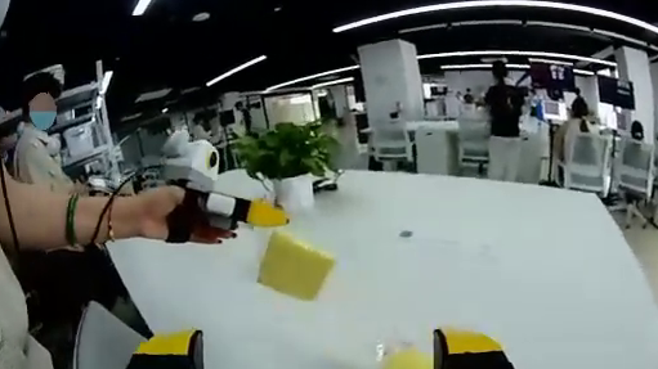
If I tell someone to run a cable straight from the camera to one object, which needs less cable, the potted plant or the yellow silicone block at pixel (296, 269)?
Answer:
the yellow silicone block
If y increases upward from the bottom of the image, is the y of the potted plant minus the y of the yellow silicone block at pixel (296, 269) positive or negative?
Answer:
positive
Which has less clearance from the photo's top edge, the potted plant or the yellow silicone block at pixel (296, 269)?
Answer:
the potted plant
